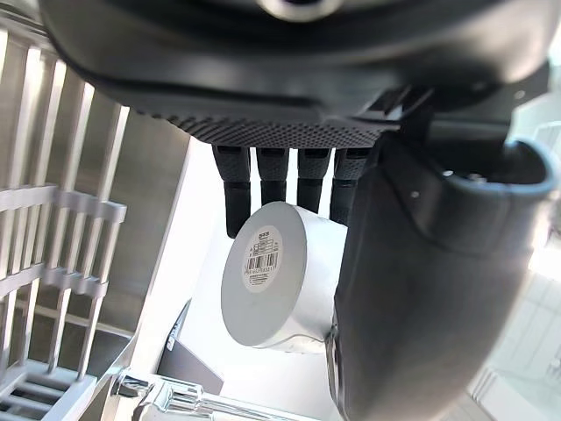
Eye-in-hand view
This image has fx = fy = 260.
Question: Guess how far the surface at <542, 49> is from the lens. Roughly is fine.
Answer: approx. 41 millimetres

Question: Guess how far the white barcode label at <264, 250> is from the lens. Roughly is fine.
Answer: approx. 126 millimetres

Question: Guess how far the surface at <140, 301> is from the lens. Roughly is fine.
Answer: approx. 415 millimetres

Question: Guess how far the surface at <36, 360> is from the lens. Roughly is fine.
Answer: approx. 289 millimetres

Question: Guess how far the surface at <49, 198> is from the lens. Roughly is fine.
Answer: approx. 250 millimetres

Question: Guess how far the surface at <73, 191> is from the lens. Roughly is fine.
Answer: approx. 259 millimetres

